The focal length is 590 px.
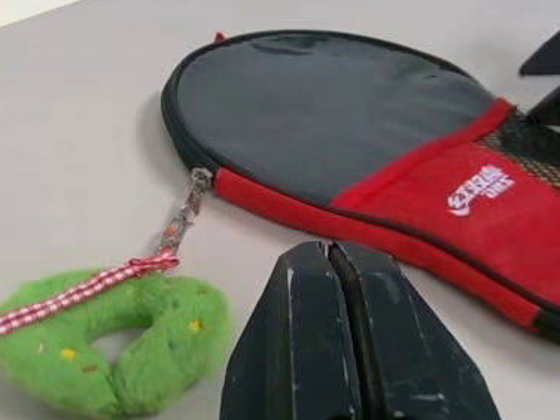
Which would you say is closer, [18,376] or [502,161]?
[18,376]

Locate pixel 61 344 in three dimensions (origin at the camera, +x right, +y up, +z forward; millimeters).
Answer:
(-68, -42, 184)

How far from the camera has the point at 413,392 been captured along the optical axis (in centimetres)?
6.2

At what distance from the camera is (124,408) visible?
0.178 metres

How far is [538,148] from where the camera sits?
278mm

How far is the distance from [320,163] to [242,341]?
0.201m

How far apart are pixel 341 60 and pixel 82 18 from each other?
22.0 cm

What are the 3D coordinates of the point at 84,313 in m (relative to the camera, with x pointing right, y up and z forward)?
(-0.066, -0.035, 0.198)

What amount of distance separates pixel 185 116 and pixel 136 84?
91 millimetres

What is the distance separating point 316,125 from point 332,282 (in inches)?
8.91

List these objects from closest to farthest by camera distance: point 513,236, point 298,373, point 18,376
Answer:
point 298,373 < point 18,376 < point 513,236

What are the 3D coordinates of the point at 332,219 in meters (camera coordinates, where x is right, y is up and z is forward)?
(0.022, -0.004, 0.241)

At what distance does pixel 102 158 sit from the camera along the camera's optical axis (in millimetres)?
306

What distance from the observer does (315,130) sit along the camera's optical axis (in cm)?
29.3

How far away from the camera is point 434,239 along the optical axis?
22.7 cm

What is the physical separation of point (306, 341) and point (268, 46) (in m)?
0.327

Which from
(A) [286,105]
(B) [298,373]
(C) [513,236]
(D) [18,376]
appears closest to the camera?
(B) [298,373]

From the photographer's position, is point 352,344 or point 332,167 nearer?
point 352,344

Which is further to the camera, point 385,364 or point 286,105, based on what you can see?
point 286,105

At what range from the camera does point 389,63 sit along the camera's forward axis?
357mm

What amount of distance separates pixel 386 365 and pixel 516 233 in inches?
7.23

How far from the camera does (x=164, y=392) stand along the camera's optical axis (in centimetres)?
18.2

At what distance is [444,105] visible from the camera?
1.036 feet
